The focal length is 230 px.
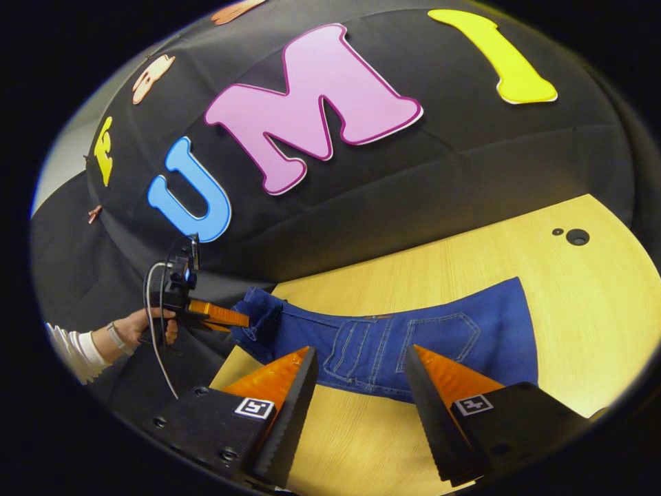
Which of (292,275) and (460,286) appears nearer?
(460,286)

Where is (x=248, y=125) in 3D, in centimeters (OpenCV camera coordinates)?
(-18.4, -29.7, 38.1)

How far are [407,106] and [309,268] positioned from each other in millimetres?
549

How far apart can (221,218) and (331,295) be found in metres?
0.40

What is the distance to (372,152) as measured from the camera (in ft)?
1.23

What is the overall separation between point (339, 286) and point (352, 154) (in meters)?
0.39

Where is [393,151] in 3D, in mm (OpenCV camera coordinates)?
(112, -203, 361)

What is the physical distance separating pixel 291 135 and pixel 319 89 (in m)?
0.12

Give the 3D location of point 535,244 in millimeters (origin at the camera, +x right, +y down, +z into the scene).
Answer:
(403, -12, 296)

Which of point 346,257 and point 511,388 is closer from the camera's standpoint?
point 511,388

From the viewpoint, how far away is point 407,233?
1.621ft

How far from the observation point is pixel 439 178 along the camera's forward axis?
1.222ft

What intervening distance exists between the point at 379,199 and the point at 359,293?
0.26 meters

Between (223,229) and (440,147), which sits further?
(223,229)

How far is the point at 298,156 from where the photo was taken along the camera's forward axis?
41.6cm

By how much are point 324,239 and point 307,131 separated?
0.30 meters

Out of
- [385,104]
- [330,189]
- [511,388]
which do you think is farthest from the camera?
[330,189]

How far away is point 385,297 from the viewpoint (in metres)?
0.47

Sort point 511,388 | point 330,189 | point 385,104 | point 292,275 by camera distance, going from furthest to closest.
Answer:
point 292,275
point 330,189
point 385,104
point 511,388

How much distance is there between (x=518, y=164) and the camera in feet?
0.92

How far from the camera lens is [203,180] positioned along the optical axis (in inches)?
19.68

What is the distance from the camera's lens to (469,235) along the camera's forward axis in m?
0.44

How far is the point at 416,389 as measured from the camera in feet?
0.33
